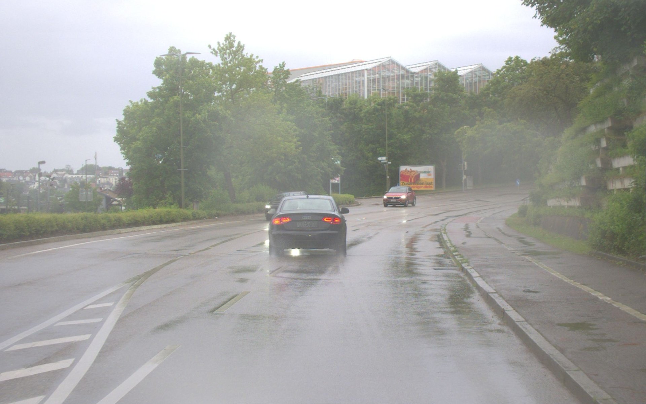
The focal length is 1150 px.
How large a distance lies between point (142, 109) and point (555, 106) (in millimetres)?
21491

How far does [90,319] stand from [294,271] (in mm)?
12578

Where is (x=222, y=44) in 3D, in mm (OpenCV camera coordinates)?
(-5450, -8470, 63983)

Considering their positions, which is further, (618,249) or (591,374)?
(618,249)

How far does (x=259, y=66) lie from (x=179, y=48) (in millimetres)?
4998

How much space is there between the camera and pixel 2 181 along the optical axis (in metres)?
29.8

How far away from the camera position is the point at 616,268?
1899 centimetres

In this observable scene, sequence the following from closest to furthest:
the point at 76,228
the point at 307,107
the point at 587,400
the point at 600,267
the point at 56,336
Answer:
1. the point at 587,400
2. the point at 56,336
3. the point at 600,267
4. the point at 76,228
5. the point at 307,107

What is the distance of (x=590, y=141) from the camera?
36.1 metres

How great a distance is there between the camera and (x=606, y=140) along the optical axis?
1326 inches

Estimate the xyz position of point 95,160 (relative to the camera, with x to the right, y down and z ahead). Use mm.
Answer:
(-5942, -984, 30344)

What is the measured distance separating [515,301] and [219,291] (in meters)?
4.32

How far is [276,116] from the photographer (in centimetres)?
6506

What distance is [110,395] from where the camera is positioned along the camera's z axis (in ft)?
26.4

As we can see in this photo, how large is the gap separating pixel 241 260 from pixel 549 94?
2949 cm

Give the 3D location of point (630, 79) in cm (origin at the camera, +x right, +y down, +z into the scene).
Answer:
(912, -347, 3398)

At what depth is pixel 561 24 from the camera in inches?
1437

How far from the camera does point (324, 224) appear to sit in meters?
24.7

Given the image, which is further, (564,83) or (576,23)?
(564,83)

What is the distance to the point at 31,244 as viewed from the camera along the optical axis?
26.9 meters

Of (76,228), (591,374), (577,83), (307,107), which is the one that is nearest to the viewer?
(591,374)

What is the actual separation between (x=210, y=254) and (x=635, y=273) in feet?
33.0

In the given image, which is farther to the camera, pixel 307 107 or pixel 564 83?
pixel 307 107
